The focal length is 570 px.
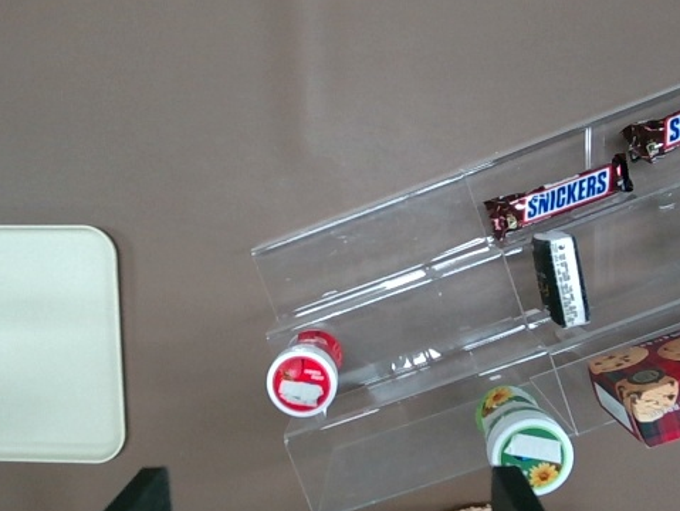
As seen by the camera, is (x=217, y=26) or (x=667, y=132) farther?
(x=217, y=26)

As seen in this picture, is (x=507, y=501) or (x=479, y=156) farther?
(x=479, y=156)

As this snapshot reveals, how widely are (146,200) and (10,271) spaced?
0.17m

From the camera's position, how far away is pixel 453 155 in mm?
564

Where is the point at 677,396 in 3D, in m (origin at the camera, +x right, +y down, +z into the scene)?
(0.216, 0.090, 0.347)

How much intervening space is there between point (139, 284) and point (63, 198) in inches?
4.65

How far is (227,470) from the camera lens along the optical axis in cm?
61.4

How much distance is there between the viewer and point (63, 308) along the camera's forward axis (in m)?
0.61

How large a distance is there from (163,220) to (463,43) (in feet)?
1.15

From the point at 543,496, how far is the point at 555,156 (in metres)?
0.34

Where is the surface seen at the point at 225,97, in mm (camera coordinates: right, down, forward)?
(-115, -159, 582)

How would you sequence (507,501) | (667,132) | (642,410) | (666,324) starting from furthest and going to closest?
(666,324)
(667,132)
(642,410)
(507,501)

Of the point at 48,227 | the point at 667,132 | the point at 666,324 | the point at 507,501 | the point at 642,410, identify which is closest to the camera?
the point at 507,501

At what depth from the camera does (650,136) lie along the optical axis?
19.23 inches

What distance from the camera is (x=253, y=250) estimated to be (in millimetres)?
589

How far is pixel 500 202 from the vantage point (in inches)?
19.22

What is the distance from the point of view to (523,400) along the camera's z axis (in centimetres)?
38.0

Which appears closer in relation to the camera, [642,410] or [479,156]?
[642,410]

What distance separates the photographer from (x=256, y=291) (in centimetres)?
59.4

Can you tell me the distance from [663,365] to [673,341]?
0.163 feet

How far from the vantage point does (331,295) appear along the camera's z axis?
0.58 m

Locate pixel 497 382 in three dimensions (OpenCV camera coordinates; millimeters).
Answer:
(157, 127, 548)

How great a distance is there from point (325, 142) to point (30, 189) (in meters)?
0.31
